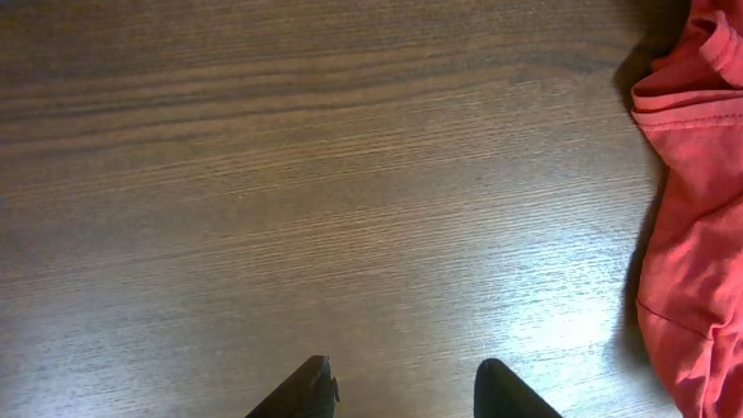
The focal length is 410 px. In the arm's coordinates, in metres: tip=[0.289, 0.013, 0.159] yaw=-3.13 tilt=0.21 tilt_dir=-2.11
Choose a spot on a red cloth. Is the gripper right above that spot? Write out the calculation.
Red cloth: pixel (724, 99)
Spot straight below the gripper: (374, 215)
Error right in the image: about 0.182 m
Error up in the image: about 0.070 m
Image right, in the arm's axes = (cos(yaw), sin(yaw)) = (cos(-3.13), sin(-3.13)) = (-1.000, -0.012)
Image up, in the arm's axes = (-sin(yaw), cos(yaw)) = (0.012, -1.000)
Move = error right * image right + error up * image up = 0.182 * (-1.000, -0.012) + 0.070 * (0.012, -1.000) = (-0.181, -0.072) m
Goal = tip + move = (0.289, 0.013) + (-0.181, -0.072) = (0.108, -0.059) m
Distance to move = sqrt((-0.181)^2 + (-0.072)^2) = 0.195 m
Lined up (within 0.02 m)? 0.195 >= 0.02, so no
